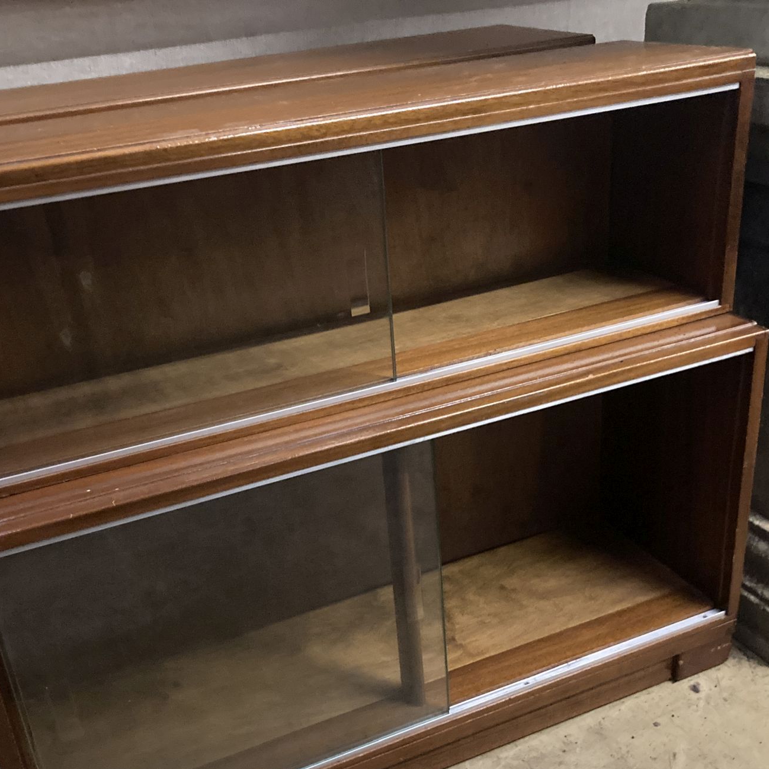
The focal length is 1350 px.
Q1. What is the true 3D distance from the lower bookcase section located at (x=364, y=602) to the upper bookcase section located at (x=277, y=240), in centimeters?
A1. Approx. 39.7cm.

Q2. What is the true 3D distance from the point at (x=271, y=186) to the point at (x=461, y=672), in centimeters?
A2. Approx. 59.9cm.

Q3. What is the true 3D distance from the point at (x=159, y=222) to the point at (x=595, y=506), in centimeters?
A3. Approx. 82.6cm.

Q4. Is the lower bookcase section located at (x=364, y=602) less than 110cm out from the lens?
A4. No.

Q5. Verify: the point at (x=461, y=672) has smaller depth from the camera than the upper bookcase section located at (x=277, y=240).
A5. No.

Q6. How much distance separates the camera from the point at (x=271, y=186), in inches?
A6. Approx. 48.4in.

